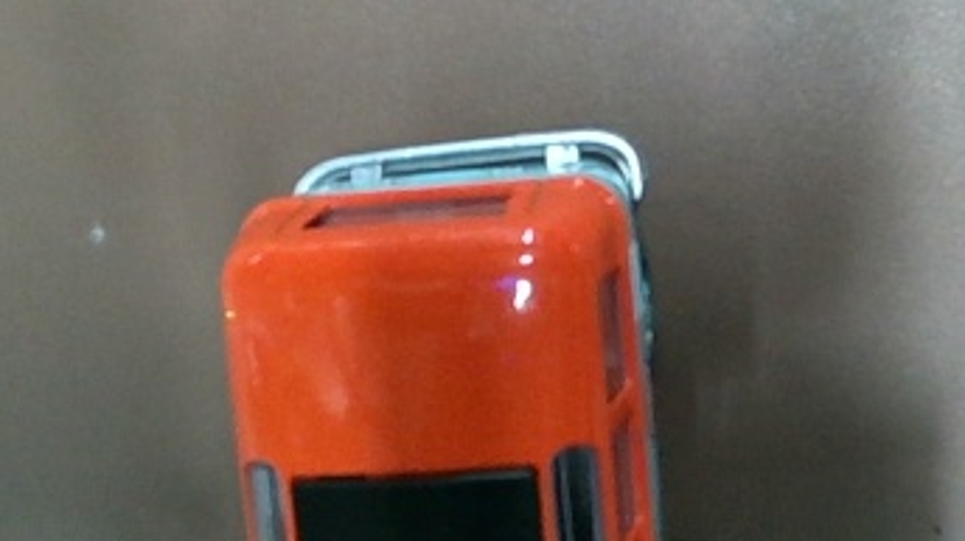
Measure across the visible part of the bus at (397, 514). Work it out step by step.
Physical size: about 4.5 cm
Edge pixels: (249, 523), (655, 499)
Size in pixels = sqrt((655 - 249)^2 + (523 - 499)^2) = 407 px
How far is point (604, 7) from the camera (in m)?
0.158
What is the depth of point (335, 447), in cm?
11.2
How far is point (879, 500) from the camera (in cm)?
16.3
